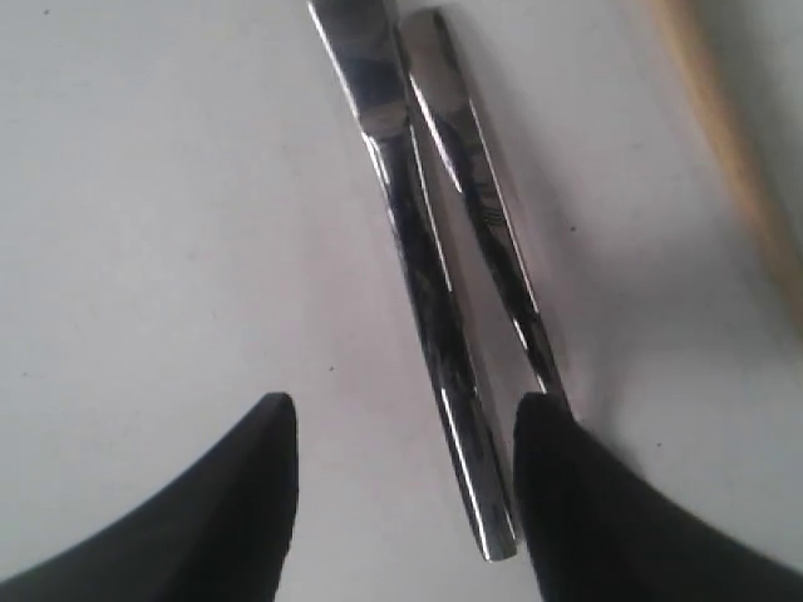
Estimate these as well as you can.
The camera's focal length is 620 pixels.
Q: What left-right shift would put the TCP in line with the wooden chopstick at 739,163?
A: It's 7 cm to the right.
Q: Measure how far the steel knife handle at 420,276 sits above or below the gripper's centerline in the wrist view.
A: A correction of 2 cm up.
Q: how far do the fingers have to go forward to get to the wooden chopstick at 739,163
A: About 3 cm along the axis.
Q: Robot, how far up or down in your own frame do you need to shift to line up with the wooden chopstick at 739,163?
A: I'd say 5 cm up.
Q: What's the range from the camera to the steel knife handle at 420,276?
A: Approximately 14 cm.
